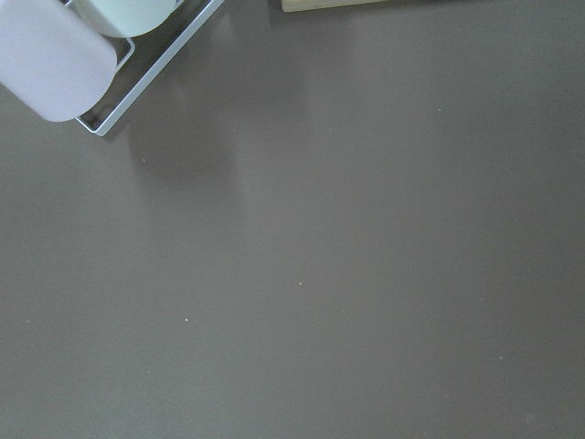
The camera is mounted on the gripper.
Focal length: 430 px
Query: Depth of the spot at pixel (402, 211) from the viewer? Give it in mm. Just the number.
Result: 385
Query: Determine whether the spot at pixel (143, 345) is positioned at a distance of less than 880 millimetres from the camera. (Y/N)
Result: Y
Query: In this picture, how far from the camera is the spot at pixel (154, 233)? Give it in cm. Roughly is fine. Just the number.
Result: 40
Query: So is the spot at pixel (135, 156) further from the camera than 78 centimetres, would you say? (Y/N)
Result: N
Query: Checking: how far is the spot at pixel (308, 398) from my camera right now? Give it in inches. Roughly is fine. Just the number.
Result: 15
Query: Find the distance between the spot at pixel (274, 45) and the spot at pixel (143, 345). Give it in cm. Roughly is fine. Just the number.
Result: 30
